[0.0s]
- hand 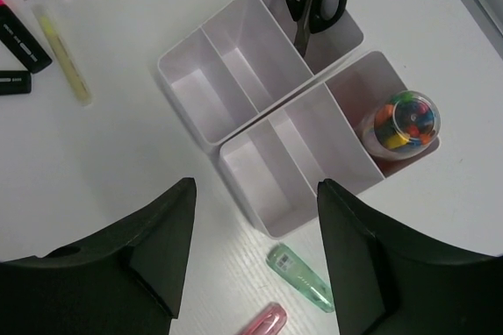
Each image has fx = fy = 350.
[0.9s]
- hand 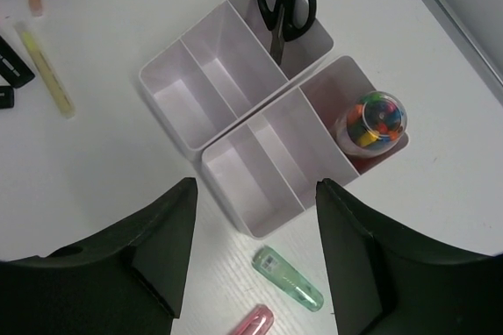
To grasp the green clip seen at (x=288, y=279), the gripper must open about 0.025 meters.
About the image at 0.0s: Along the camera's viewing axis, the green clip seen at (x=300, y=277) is 0.347 meters out.
